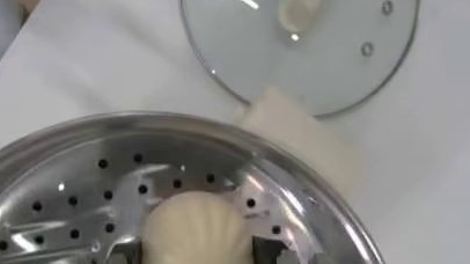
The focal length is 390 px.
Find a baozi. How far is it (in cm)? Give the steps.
Pixel: (196, 239)
Endpoints: (143, 237), (252, 235)
Size in the image = √((252 - 143)² + (237 - 235)²) = 109 px
True size ≈ 6.6 cm
Depth = focal length × true size / size in the image = 390 × 6.6 / 109 = 23.6 cm
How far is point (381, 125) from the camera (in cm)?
43.4
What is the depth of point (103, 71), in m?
0.41
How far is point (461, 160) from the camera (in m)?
0.45
